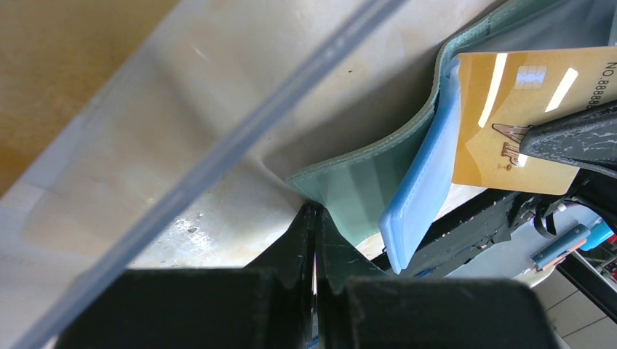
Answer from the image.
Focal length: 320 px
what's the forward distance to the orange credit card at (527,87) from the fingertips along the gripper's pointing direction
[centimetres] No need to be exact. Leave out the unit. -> 2
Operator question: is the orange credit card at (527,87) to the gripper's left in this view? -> No.
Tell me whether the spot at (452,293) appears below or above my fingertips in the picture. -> Below.
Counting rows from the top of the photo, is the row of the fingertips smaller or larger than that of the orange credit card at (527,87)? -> Larger.
